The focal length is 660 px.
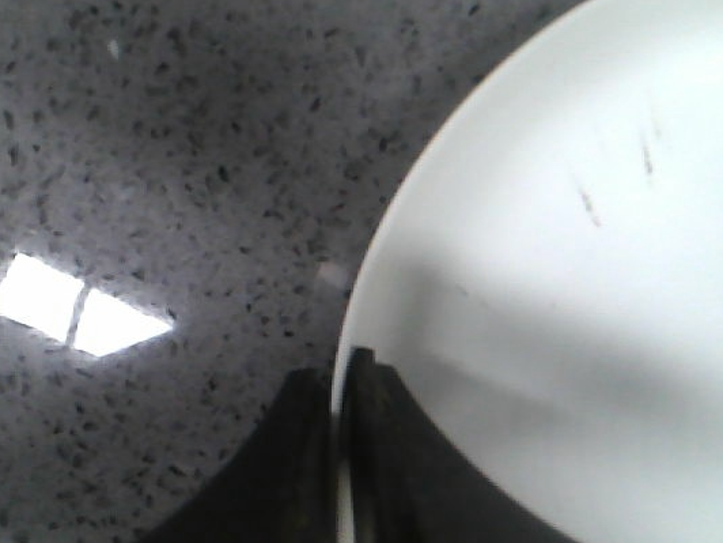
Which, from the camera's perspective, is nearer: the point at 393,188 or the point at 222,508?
the point at 222,508

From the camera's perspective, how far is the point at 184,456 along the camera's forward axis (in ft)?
0.415

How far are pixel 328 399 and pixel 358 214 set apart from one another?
0.036 metres

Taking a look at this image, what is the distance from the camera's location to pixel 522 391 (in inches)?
5.43

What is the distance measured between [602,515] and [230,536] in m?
0.098

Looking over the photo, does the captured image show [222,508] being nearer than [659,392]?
Yes

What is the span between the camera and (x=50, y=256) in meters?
0.119

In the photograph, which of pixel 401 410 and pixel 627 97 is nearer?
pixel 401 410

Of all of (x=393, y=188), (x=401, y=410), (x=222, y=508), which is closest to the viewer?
(x=222, y=508)

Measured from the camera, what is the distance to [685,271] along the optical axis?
0.141 m

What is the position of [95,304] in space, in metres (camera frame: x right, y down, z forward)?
(-0.049, 0.006, 0.121)

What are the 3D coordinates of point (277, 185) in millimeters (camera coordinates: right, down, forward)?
(-16, -16, 125)

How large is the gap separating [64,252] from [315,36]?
0.061 meters

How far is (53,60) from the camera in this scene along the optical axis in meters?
0.117

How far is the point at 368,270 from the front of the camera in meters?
0.130

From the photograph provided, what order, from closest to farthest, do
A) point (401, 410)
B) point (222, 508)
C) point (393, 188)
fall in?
point (222, 508)
point (401, 410)
point (393, 188)

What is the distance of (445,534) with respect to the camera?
70mm

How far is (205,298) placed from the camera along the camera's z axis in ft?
0.409

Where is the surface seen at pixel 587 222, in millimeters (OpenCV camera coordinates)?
(46, -10, 137)

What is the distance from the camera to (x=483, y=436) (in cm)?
13.7

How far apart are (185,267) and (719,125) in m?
0.110
